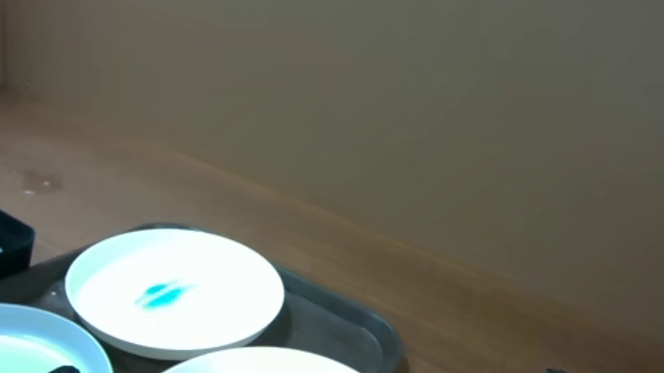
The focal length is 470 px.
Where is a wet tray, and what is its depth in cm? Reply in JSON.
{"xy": [326, 326], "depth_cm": 43.3}
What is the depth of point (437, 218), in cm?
61.5
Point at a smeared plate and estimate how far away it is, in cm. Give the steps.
Pixel: (176, 293)
Edge pixels: (68, 294), (283, 294)
Size in the image = 283 - 68 = 215 px
Physical size ≈ 18.1 cm
Distance from the camera = focal length · physical size / size in the image = 470 · 18.1 / 215 = 39.6 cm
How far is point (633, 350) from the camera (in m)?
0.516
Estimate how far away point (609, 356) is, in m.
0.494
